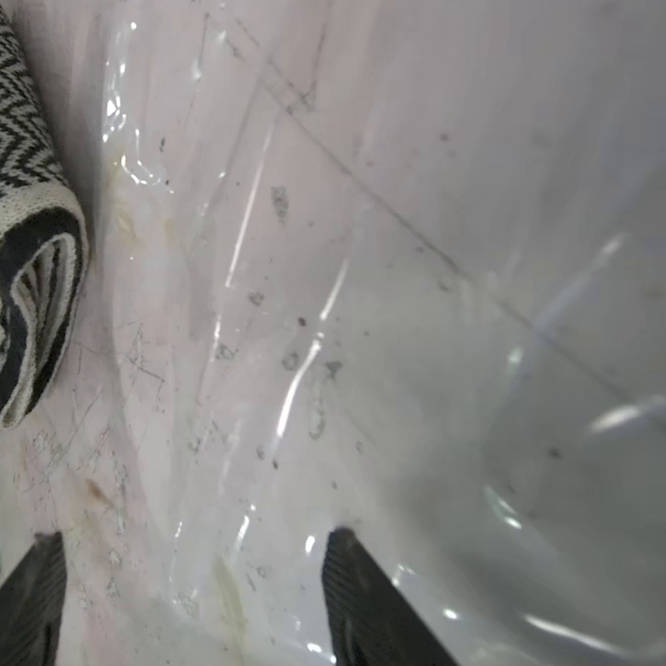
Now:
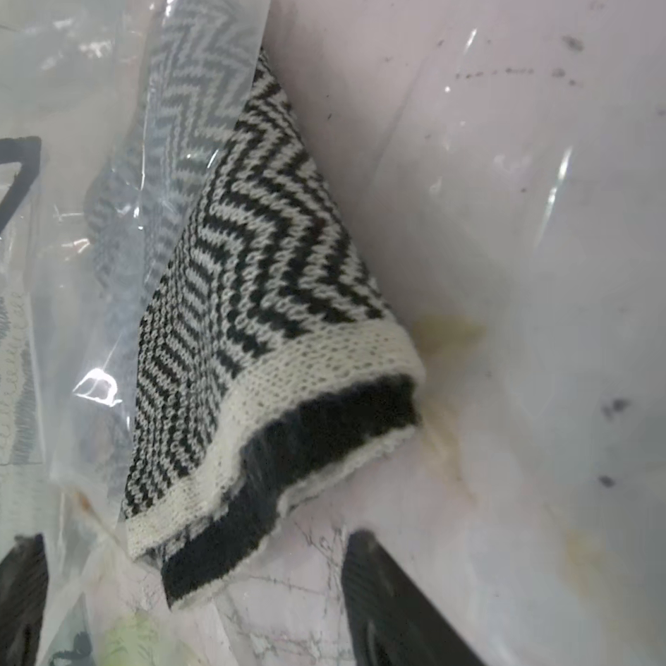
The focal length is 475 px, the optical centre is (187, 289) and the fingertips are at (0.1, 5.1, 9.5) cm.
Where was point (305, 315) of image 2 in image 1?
[27, 178]
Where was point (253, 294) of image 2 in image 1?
out of view
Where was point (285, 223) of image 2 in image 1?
[20, 138]
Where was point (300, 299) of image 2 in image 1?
[26, 171]
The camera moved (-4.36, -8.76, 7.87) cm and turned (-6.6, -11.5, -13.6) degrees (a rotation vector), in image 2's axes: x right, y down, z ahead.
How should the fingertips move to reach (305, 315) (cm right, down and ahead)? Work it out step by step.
Same point in image 1: (27, 178)
Lens distortion: small
With the camera's turn undone = (27, 178) rotated by (6.6, 11.5, 13.6) degrees = (159, 101)
Parallax in y = 101 - 315 = -214 px
Pixels from centre = 101 - 289 = -188 px
Depth = (focal length · move down - pixels from centre · move ahead) / parallax = (475 · (-8.76) - (-188) · 7.87) / (-214) = (-4161 - (-1479.56)) / (-214) = -2681.44 / (-214) = 12.5 cm
Right of the camera = (x - centre x) · depth / focal length = (305 - 187) · 12.5 / 475 = 3.1 cm
Down from the camera = (y - centre y) · depth / focal length = (315 - 289) · 12.5 / 475 = 0.7 cm
Offset = (right, down, depth) - fingertips = (3.1, 0.7, 12.5) - (0.1, 5.1, 9.5) = (3.0, -4.4, 3.0) cm
If I closed now, would that point be between the fingertips? no
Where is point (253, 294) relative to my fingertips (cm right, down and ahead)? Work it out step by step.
Same point in image 1: out of view, so can't triangulate
Depth by eye ≈ 13.2 cm
Right of the camera = (x - centre x) · depth / focal length = (253 - 187) · 13.2 / 475 = 1.8 cm
Down from the camera = (y - centre y) · depth / focal length = (294 - 289) · 13.2 / 475 = 0.1 cm
Offset = (right, down, depth) - fingertips = (1.8, 0.1, 13.2) - (0.1, 5.1, 9.5) = (1.7, -5.0, 3.7) cm
If I closed now, would that point be between the fingertips? no
